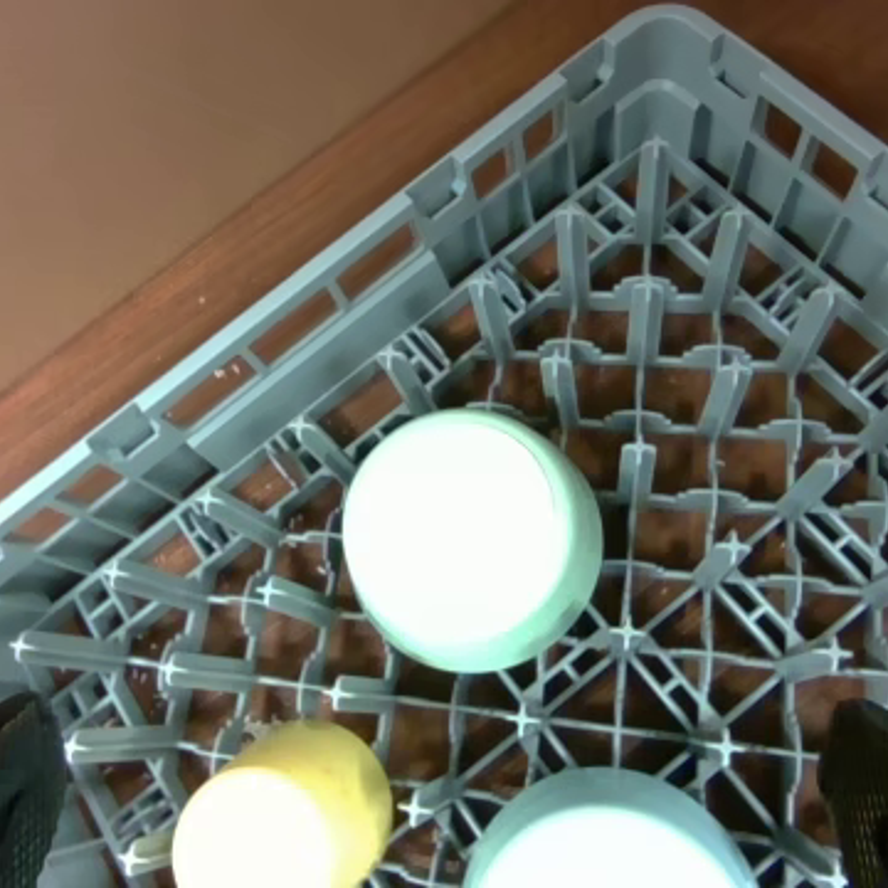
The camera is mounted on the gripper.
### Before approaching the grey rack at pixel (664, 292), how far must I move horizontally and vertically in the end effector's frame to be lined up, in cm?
Right: 11.3 centimetres, down: 3.0 centimetres.

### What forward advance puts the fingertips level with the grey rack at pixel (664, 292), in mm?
Around 337 millimetres.

